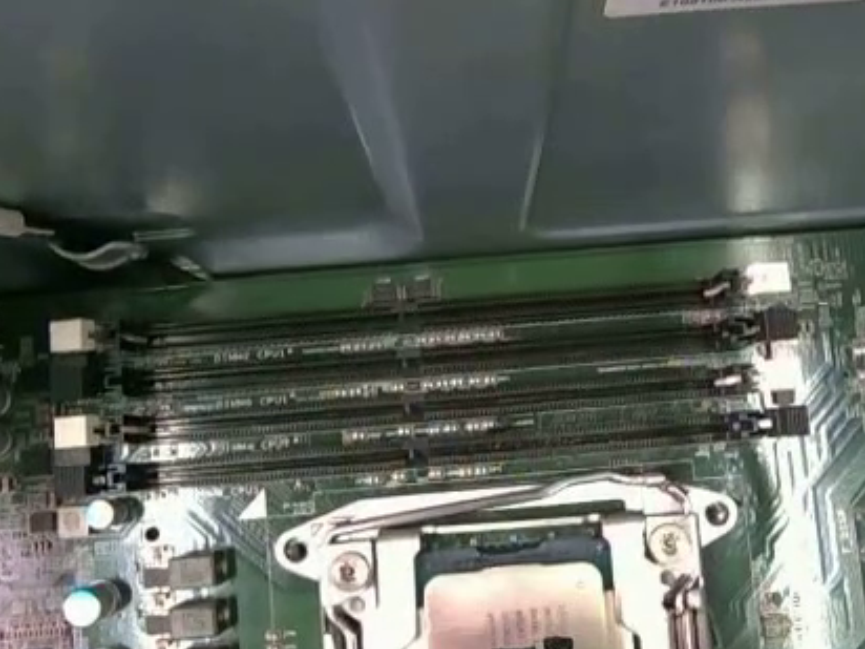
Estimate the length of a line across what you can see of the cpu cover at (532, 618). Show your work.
Physical size ≈ 8.1 cm
Endpoints: (328, 624), (706, 613)
Apparent size = sqrt((706 - 328)^2 + (624 - 613)^2) = 378 px
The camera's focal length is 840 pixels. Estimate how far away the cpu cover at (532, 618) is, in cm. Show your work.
Depth = focal length * physical size / apparent size = 840 * 8.1 / 378 = 18.0 cm
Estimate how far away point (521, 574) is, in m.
0.18
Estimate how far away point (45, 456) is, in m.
0.19
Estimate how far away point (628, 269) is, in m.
0.19
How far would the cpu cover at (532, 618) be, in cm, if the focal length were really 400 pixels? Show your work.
Depth = focal length * physical size / apparent size = 400 * 8.1 / 378 = 8.6 cm
